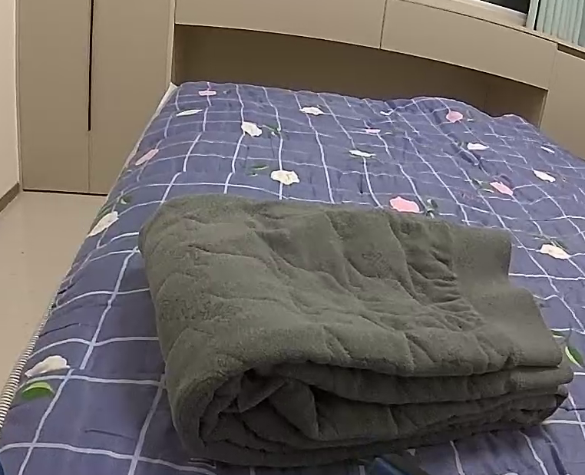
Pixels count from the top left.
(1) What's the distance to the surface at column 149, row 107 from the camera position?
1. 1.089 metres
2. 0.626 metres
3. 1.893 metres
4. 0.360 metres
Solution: 3.
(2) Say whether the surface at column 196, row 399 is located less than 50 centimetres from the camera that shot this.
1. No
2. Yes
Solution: 2.
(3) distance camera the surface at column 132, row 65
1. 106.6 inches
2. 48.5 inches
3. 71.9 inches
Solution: 3.
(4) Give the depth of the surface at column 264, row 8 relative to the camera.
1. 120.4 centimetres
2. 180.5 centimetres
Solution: 2.
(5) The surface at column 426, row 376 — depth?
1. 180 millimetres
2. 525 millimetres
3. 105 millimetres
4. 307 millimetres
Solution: 4.
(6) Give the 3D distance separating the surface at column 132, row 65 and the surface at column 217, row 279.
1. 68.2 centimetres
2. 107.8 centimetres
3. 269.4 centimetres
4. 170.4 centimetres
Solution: 4.
